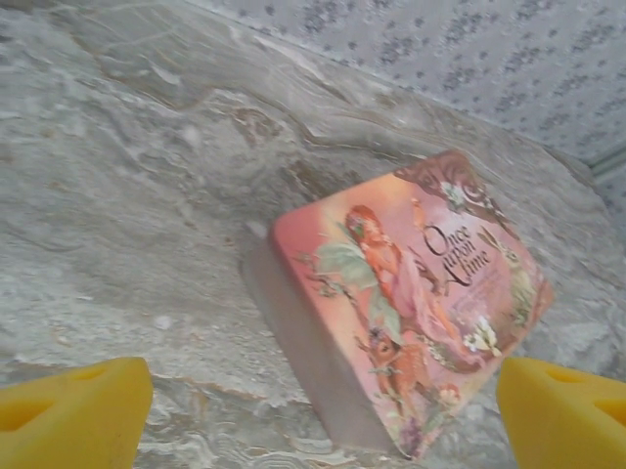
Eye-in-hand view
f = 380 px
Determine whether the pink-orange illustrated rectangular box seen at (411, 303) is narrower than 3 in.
nope

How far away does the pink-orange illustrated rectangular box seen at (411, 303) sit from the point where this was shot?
284 mm

